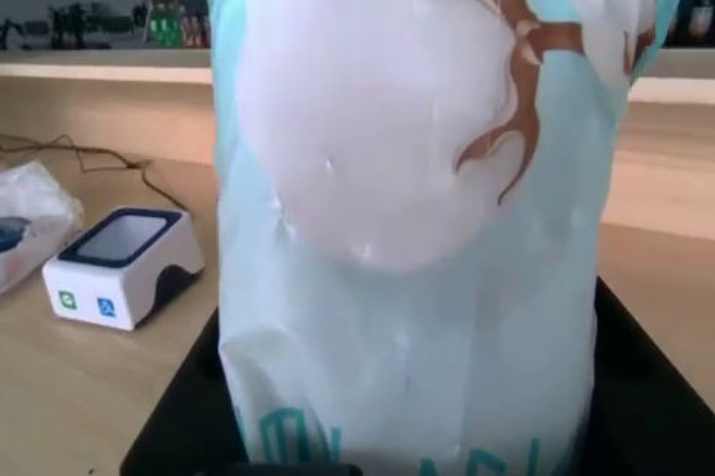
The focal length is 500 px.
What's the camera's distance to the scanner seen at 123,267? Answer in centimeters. Depth: 40.8 centimeters.
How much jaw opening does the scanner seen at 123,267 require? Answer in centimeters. Something like 9.6 centimeters.
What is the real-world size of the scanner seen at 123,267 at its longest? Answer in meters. close to 0.140 meters
